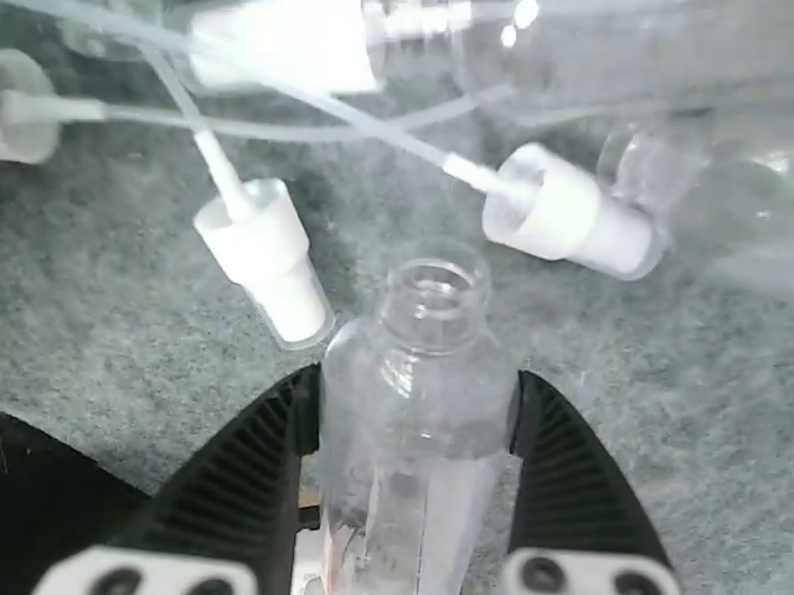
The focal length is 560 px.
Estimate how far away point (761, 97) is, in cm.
13.3
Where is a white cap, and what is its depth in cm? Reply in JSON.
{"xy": [566, 220], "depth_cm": 13.1}
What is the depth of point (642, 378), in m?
0.175
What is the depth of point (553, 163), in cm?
12.7
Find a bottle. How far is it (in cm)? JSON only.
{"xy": [417, 372], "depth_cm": 11.6}
